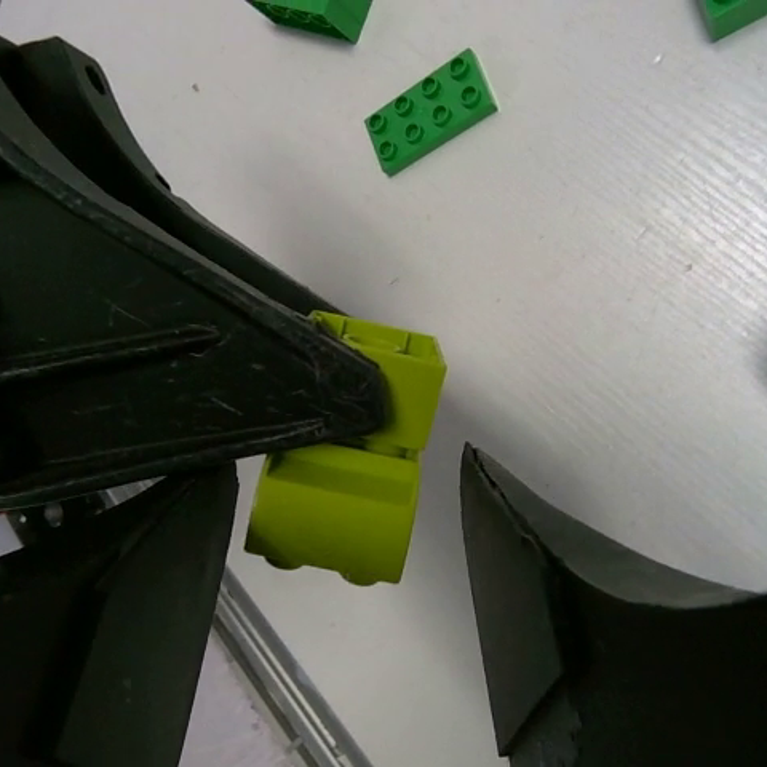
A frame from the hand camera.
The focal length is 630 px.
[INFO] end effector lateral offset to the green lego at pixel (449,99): 4.1 cm right
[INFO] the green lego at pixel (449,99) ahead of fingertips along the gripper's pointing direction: 21.9 cm
